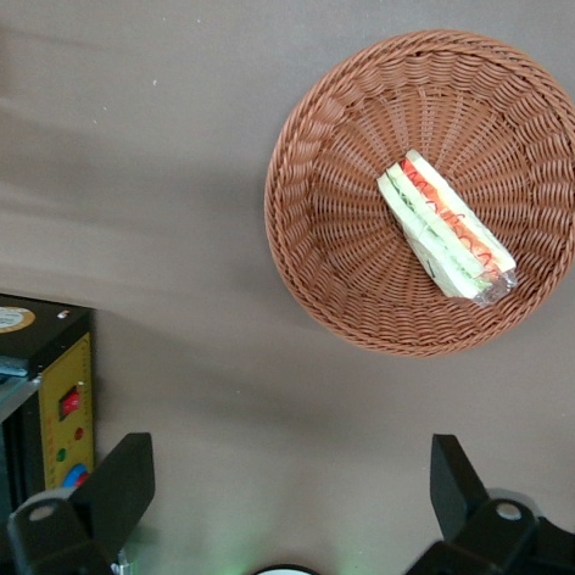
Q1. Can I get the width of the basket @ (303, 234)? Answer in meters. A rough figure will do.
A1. Approximately 0.29 meters.

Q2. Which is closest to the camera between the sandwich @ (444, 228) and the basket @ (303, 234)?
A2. The sandwich, I think.

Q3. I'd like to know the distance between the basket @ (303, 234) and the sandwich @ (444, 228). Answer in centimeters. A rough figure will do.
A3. 14 centimeters

